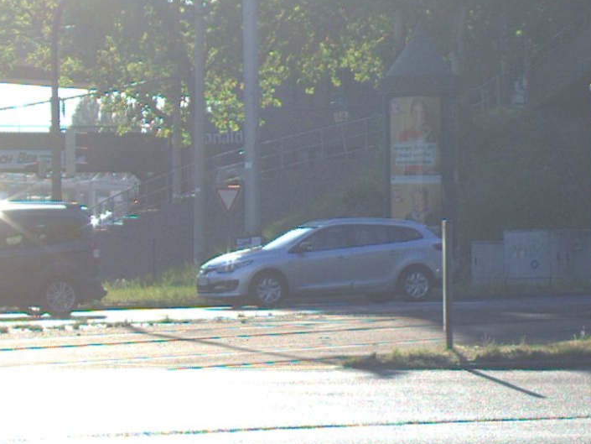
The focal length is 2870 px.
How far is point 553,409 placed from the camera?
21103 millimetres

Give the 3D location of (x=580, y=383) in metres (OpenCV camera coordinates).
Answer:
(2.36, 1.32, 23.86)

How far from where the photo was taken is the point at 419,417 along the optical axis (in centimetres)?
2031

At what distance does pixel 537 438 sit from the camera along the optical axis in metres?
18.7

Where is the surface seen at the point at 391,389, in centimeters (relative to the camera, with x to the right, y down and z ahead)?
(78, 134, 2315)

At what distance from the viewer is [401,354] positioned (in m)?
27.8

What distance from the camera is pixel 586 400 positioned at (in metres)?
21.7

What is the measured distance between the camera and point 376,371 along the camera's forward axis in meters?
25.4

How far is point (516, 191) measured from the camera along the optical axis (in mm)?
69281

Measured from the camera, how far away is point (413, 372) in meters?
25.3

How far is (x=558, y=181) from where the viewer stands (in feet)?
227
